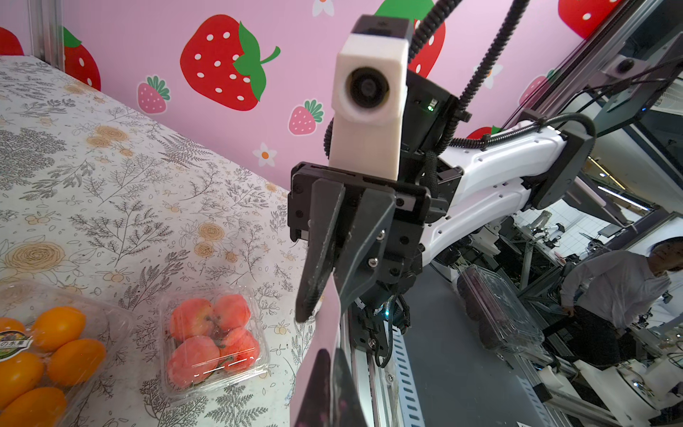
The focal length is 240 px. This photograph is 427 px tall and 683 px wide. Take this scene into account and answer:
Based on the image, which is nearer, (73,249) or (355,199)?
(355,199)

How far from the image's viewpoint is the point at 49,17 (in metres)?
0.478

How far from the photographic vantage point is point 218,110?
56.7 centimetres

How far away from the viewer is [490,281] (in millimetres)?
592

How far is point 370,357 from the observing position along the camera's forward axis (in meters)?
0.362

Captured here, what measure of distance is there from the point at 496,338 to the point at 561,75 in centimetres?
52.7

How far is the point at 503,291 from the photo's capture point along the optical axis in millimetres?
586

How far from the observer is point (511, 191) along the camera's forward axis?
34.3 centimetres

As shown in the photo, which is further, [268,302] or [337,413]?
[268,302]

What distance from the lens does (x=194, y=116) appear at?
0.575 m

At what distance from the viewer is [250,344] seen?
252mm

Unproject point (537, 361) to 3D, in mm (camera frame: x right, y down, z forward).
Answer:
(509, 326, 593)

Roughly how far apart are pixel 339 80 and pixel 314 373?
12.6cm

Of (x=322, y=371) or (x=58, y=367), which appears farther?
(x=58, y=367)

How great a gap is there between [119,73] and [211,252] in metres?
0.501

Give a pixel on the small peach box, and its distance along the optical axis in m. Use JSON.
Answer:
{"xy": [212, 340], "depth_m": 0.238}

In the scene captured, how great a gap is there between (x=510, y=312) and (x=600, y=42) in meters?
0.527

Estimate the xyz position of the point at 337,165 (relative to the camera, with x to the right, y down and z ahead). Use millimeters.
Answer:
(2, -36, 168)
